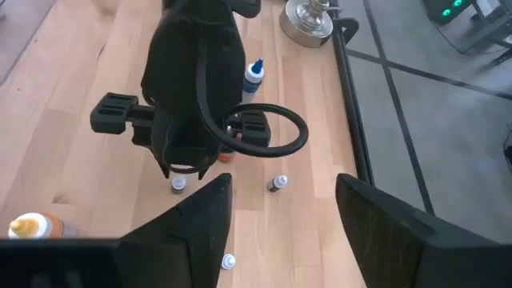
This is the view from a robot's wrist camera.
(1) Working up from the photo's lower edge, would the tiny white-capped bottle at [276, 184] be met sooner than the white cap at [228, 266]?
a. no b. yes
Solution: a. no
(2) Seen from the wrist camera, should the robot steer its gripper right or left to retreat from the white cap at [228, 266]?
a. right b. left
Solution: a. right
